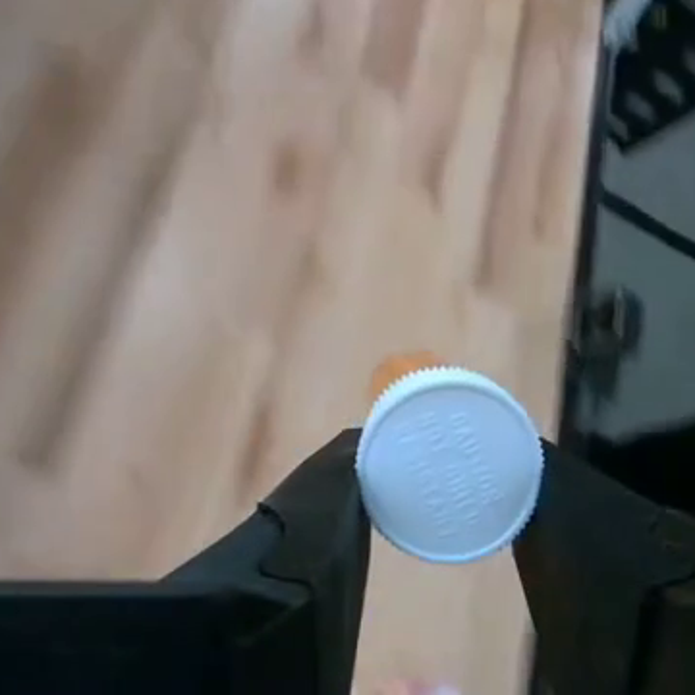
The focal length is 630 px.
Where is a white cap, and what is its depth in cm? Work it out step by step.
Location: (446, 470)
Opposite edges: (427, 561), (470, 371)
Apparent size = sqrt((470 - 427)^2 + (561 - 371)^2) = 195 px
Physical size ≈ 2.7 cm
Distance from the camera = focal length * physical size / apparent size = 630 * 2.7 / 195 = 8.7 cm
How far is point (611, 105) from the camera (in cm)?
60.1
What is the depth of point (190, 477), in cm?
34.1
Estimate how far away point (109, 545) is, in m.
0.32
